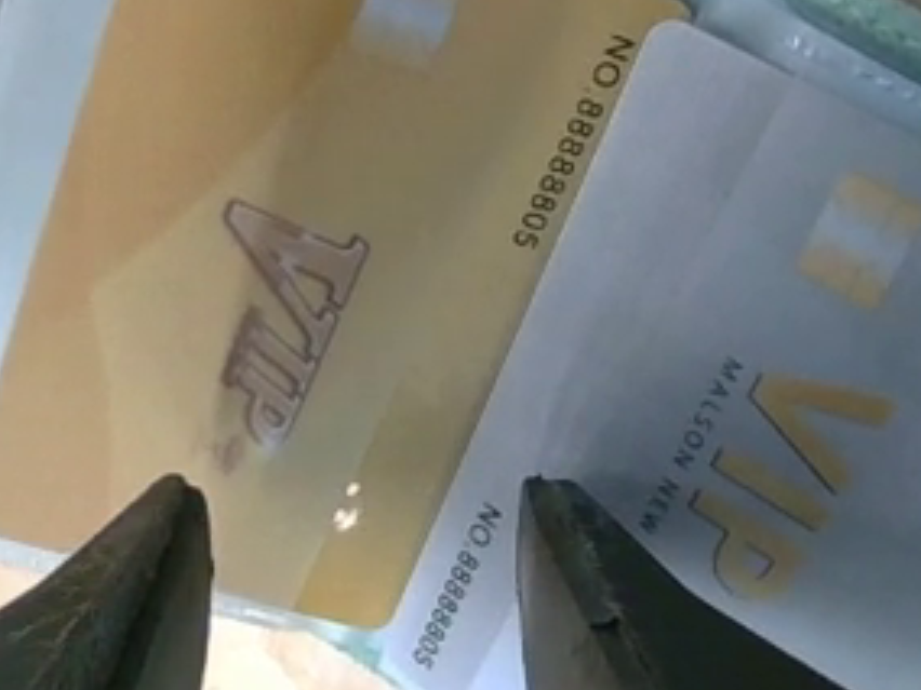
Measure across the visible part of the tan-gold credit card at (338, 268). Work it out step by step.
Actual size ≈ 5.0 cm
Edge pixels: (63, 162), (510, 335)
Size in pixels = √((510 - 63)² + (335 - 162)²) = 479 px
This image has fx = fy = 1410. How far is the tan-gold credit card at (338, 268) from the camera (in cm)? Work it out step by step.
Distance from the camera = focal length × actual size / size in pixels = 1410 × 5.0 / 479 = 14.7 cm
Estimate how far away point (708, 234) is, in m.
0.136
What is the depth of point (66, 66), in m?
0.142
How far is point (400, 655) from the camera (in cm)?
17.1
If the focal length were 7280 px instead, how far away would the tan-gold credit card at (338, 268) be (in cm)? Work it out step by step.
Distance from the camera = focal length × actual size / size in pixels = 7280 × 5.0 / 479 = 76.0 cm
